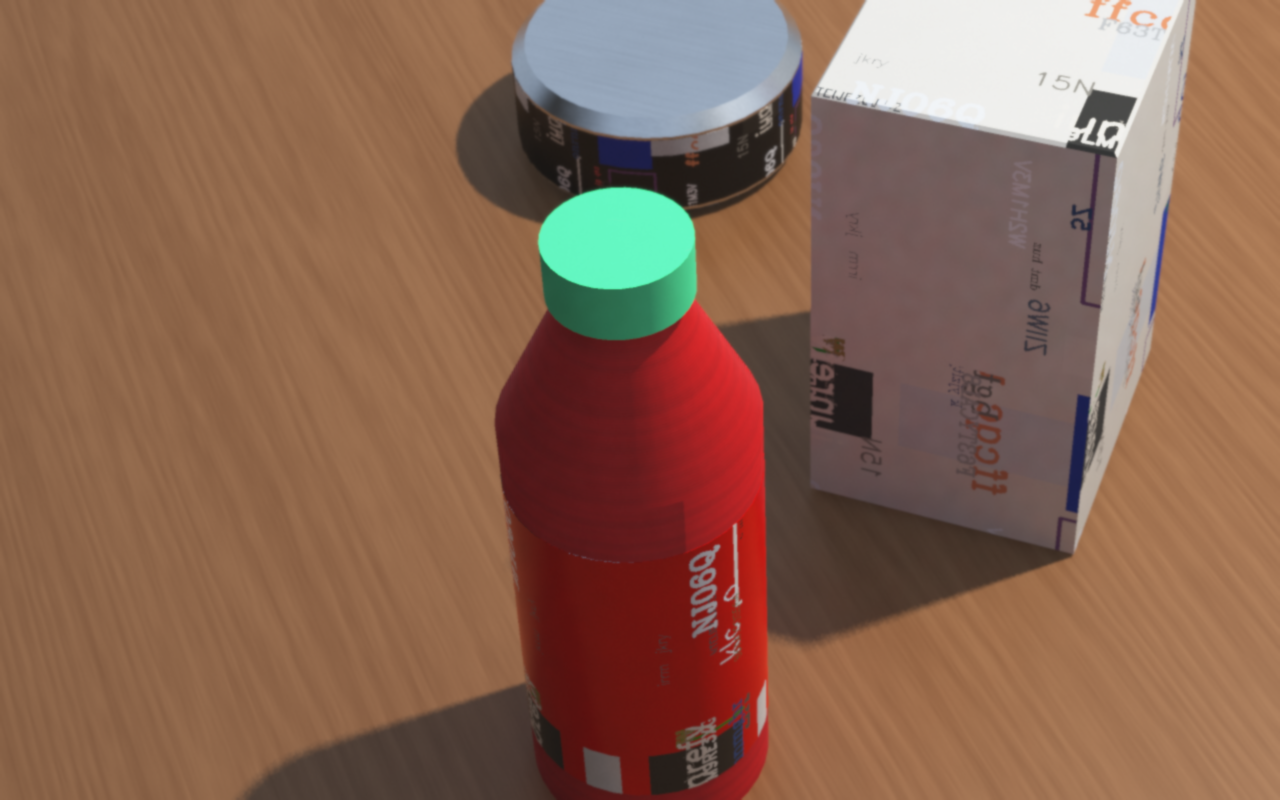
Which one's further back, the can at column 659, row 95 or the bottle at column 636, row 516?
the can
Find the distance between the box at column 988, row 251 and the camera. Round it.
56 centimetres
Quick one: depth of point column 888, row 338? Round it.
59 centimetres
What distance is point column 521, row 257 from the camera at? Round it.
71 centimetres
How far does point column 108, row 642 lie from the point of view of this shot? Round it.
61 centimetres
